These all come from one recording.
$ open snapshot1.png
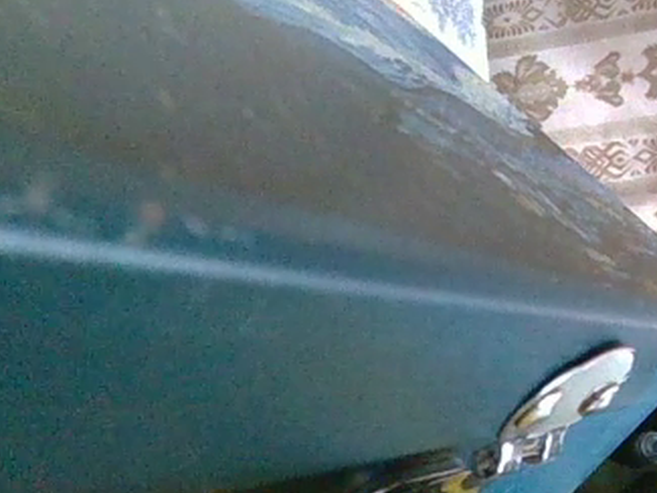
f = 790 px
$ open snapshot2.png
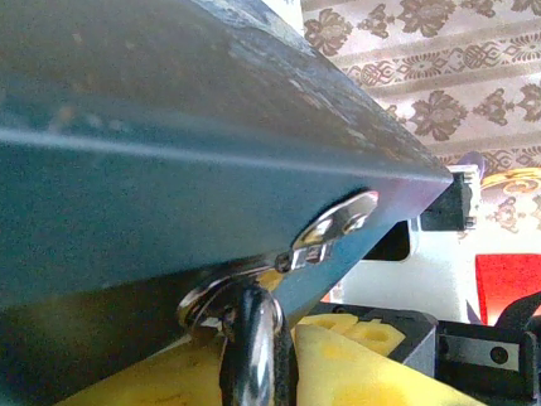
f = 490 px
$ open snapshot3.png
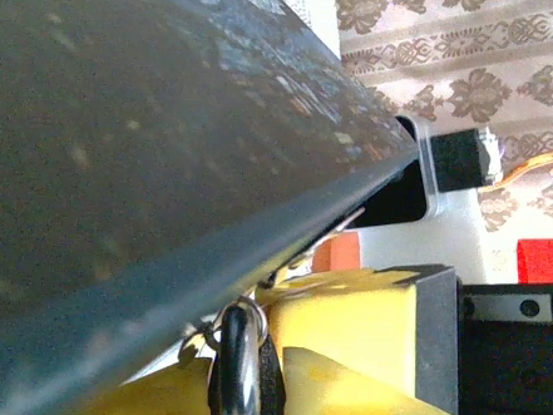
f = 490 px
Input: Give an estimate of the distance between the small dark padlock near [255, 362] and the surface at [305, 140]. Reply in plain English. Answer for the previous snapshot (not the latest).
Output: distance from the small dark padlock near [255, 362] to the surface at [305, 140] is roughly 3.3 centimeters
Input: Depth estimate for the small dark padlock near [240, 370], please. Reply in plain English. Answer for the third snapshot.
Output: The distance between the lens and the small dark padlock near [240, 370] is 6.9 centimeters.
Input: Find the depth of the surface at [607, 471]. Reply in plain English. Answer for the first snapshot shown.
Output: Relative to the camera, the surface at [607, 471] sits at a depth of 17.4 centimeters.
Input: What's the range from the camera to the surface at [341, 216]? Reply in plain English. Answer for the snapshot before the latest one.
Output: Measured from the camera, the surface at [341, 216] is 9.2 centimeters away.
